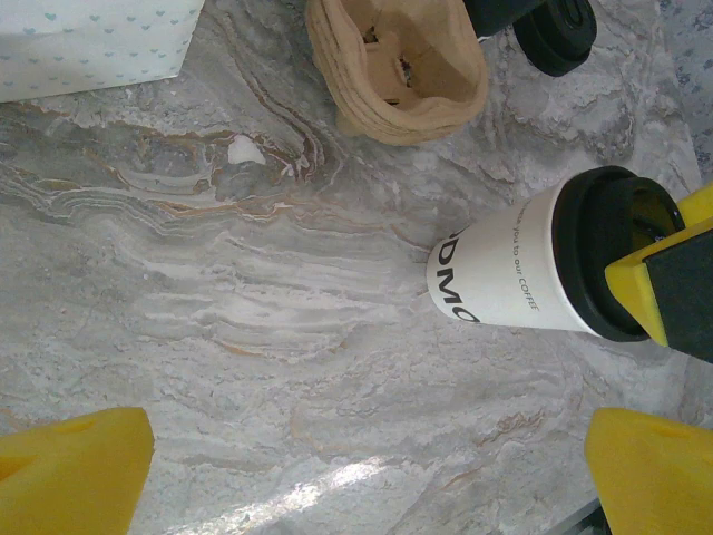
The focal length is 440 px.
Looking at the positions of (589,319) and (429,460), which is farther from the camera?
(429,460)

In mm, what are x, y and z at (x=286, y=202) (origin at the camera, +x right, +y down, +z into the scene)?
(-45, -39, 261)

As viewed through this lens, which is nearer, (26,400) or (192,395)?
(26,400)

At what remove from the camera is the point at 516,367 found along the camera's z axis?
335mm

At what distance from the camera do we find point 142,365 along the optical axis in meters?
0.210

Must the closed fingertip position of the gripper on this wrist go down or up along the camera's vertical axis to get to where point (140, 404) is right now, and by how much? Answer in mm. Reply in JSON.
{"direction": "down", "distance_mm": 30}

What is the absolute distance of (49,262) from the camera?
0.649 feet

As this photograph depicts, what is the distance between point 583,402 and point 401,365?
0.624ft

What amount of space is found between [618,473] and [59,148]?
0.817 feet

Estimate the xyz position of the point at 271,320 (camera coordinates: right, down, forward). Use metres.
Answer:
(-0.051, 0.029, 0.246)

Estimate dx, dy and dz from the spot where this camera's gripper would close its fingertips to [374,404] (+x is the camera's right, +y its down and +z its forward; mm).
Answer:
(7, 49, 177)

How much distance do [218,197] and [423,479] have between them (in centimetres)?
21.5

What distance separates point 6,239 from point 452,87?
0.837 ft

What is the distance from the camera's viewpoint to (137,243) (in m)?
0.217

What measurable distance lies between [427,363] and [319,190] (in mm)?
135

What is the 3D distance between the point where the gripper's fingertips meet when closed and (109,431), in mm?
50

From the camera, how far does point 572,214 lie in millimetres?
204

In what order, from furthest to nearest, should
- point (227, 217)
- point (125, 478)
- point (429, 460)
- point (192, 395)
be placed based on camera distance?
point (429, 460) > point (227, 217) > point (192, 395) > point (125, 478)

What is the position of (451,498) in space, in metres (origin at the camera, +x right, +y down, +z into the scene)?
(0.060, 0.153, 0.288)

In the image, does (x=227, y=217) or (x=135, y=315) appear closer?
(x=135, y=315)

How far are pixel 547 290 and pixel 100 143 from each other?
0.763 ft

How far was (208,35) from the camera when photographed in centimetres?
25.2

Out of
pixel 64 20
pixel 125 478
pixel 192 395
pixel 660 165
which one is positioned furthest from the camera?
pixel 660 165

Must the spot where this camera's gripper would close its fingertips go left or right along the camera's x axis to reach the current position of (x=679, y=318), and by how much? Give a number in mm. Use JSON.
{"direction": "right", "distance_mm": 112}

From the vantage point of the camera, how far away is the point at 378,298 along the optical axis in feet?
0.928

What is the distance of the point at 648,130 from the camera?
1.638 ft

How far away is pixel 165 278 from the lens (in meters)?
0.221
